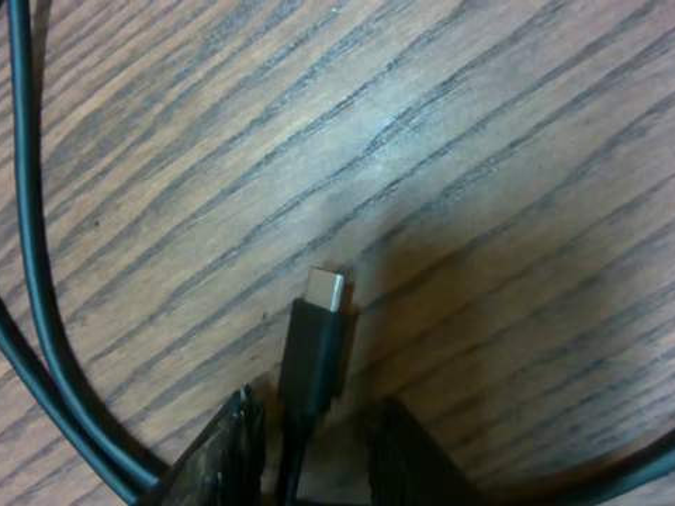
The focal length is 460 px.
**Where along the depth axis is the spot at (x=442, y=363), counting from the camera, in centimeters? No need to be exact. Reply in plain English.**
I'd say 10 cm.

**What depth would a depth sensor at the camera report for the spot at (x=41, y=55), in centimeters? No need to be exact. Reply in plain English.**
Roughly 11 cm.

**Give me the depth of the spot at (x=31, y=212). Give it in centimeters. No need to be exact. Reply in plain English.**
Roughly 11 cm.

**For this image, determine the depth of the spot at (x=540, y=356). Give it in centimeters. No need to be exact. Reply in plain English.**
Depth: 9 cm.

**does the camera sit more than 20 cm from the spot at (x=125, y=41)**
no

**4 cm: is the spot at (x=308, y=170) farther than that from the camera?**
yes

**The spot at (x=10, y=323) is how far from the camera, in centimeters? No need to be exact. Reply in plain English.**
Somewhere near 11 cm.

